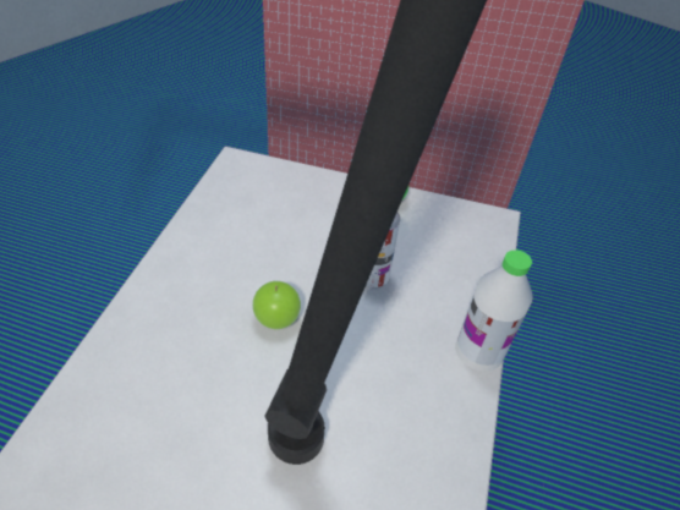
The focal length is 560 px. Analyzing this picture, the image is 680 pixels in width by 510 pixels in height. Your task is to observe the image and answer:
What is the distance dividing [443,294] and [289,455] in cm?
35.5

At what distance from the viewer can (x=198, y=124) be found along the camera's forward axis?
221.0 cm

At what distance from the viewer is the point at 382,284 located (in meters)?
0.88

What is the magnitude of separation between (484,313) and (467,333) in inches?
2.31

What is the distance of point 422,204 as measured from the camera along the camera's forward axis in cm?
102.4

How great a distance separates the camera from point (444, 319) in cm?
85.5

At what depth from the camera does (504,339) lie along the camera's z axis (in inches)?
29.36

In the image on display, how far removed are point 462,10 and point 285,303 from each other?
560 mm

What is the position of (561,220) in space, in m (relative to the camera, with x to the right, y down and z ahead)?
(0.727, -0.115, 1.940)

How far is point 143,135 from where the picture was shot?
2.14 metres

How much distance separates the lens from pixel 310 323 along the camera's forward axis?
1.627 ft

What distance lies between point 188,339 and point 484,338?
40.5 cm

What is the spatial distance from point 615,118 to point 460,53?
2.37 metres

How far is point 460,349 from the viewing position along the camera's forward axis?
802 millimetres

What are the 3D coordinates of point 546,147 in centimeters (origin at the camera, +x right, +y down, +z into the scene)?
(77.7, -41.1, 221.6)

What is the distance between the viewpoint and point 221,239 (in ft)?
3.07

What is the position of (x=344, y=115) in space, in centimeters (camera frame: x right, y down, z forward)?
(0.8, -31.9, 128.3)
